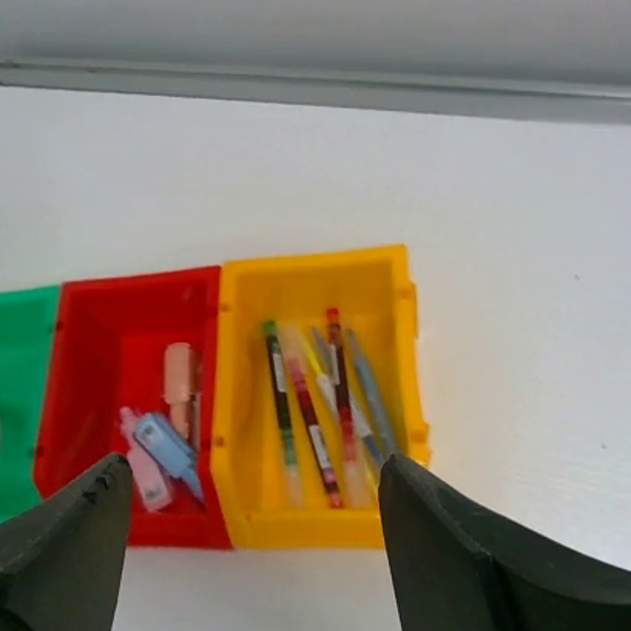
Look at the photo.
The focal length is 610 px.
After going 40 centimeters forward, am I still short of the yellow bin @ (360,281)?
No
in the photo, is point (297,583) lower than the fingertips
Yes
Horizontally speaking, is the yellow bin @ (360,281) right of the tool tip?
Yes
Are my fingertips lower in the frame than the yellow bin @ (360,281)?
Yes
